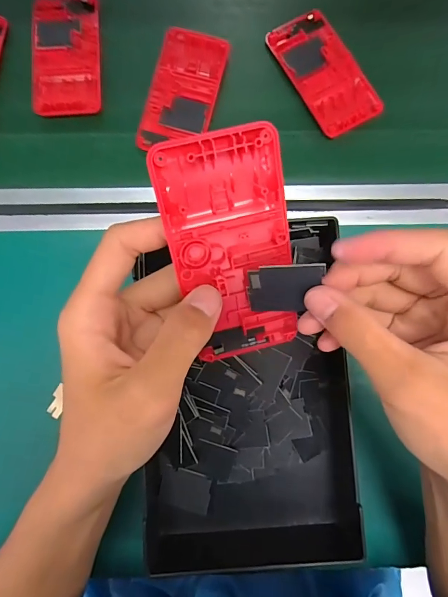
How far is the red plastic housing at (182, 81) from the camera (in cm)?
35.9
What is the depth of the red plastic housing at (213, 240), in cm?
20.0
